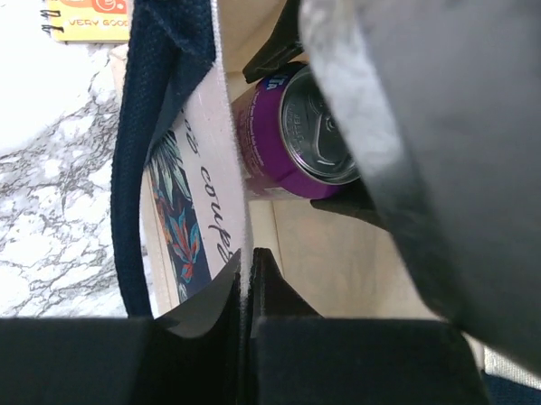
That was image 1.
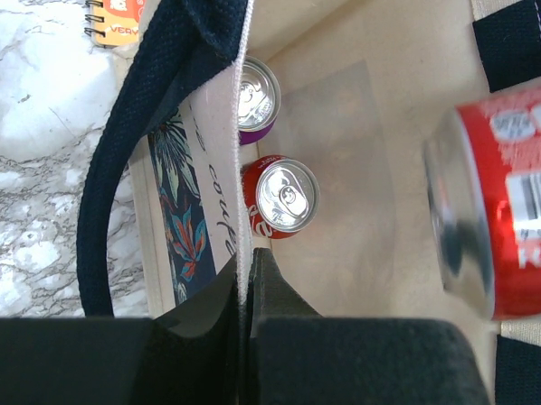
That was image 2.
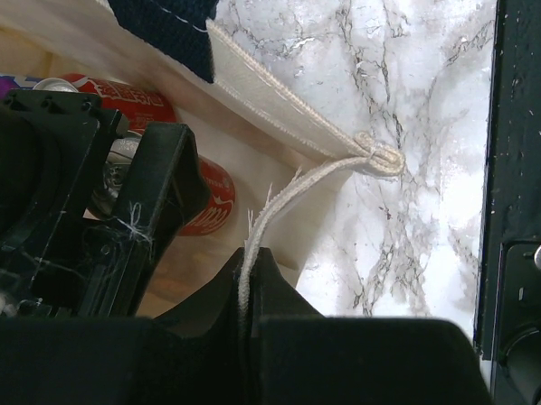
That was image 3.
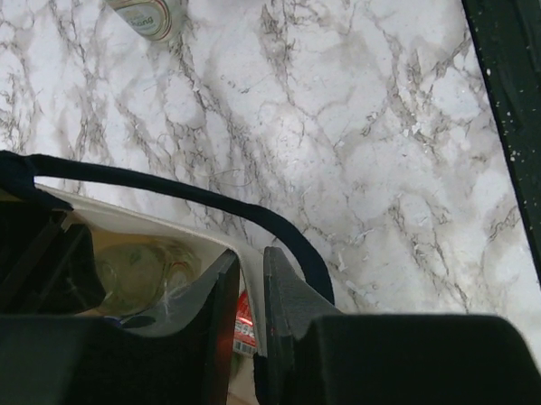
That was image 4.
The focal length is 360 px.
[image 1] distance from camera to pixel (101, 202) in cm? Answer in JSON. {"answer_cm": 31.1}
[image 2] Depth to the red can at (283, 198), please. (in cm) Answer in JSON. {"answer_cm": 26.0}
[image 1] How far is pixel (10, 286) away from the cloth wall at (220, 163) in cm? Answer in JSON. {"answer_cm": 26.5}
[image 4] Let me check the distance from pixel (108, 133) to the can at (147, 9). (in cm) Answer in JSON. {"answer_cm": 16.1}
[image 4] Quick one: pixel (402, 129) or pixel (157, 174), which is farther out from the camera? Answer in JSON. {"answer": "pixel (157, 174)"}
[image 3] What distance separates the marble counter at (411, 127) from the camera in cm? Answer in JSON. {"answer_cm": 29.5}
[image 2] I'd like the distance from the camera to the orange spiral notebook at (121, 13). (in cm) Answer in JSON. {"answer_cm": 31.4}
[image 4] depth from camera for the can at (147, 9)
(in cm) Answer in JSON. {"answer_cm": 39.9}
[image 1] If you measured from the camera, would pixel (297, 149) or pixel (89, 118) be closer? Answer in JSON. {"answer": "pixel (297, 149)"}
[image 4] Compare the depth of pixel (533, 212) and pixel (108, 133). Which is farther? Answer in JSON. {"answer": "pixel (108, 133)"}
